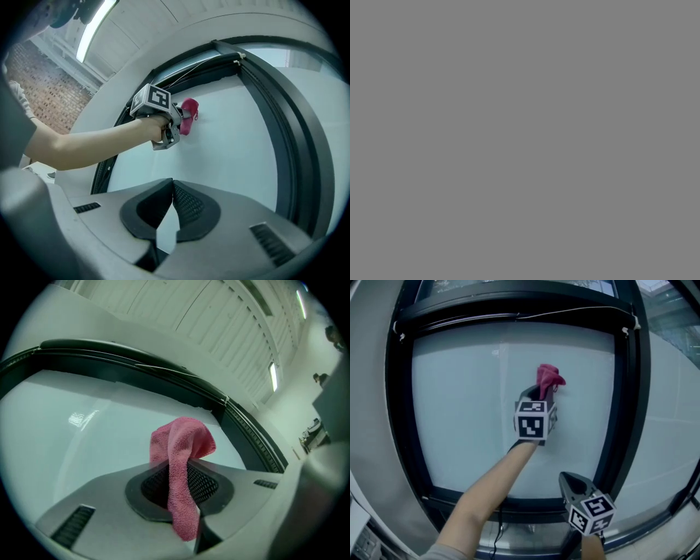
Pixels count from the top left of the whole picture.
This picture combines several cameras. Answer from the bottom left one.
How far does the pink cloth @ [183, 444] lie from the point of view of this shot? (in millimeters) 99 millimeters
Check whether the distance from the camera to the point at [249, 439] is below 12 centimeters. no
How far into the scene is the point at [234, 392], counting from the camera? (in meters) 1.689 meters
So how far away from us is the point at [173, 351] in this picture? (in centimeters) 92.7 centimeters
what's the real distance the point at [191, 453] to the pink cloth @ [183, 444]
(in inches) 0.9 inches
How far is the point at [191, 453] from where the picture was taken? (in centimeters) 10.8 centimeters
